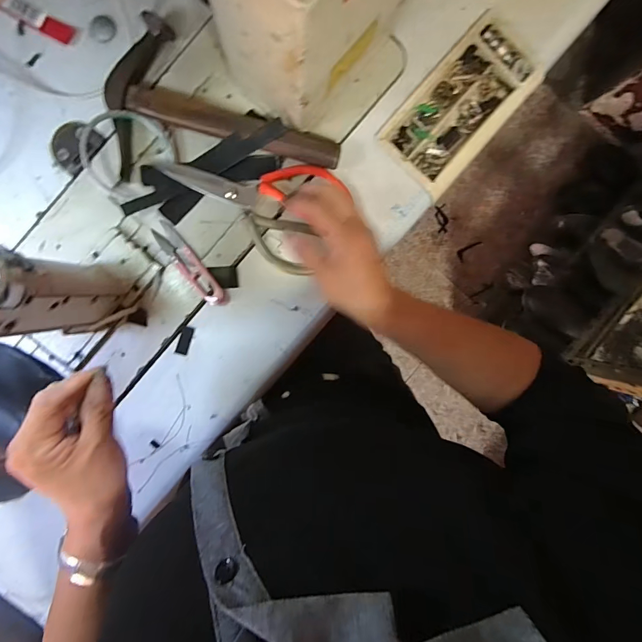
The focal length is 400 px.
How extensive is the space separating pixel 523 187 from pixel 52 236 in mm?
1231

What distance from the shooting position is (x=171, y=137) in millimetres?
405

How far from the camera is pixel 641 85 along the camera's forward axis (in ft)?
3.290

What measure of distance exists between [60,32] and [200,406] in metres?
0.403

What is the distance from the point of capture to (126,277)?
0.401 metres

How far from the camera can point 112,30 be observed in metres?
0.401

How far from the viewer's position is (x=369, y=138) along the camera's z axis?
0.417 metres

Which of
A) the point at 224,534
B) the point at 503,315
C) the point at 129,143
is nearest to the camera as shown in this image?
the point at 224,534

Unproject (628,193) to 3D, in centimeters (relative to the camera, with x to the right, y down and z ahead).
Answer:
(74.4, -30.8, 95.5)

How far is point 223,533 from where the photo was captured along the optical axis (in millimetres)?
236

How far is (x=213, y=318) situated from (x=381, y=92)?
297mm

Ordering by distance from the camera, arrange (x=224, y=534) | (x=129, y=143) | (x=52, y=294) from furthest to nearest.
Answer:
(x=129, y=143) → (x=52, y=294) → (x=224, y=534)

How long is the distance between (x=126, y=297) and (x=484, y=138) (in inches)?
16.68

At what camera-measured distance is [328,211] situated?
0.319 metres

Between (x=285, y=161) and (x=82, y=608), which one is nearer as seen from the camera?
(x=82, y=608)

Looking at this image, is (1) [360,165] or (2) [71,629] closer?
(2) [71,629]

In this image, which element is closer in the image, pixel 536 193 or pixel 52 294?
pixel 52 294

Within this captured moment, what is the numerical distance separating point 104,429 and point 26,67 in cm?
37.9

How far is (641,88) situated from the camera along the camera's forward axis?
3.302 feet

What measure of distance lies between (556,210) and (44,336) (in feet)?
4.227

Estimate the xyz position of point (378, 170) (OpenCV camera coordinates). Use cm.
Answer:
(6.2, -16.1, 42.2)

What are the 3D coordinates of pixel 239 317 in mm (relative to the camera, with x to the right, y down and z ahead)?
(-87, -4, 422)

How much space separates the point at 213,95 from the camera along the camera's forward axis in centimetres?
40.9
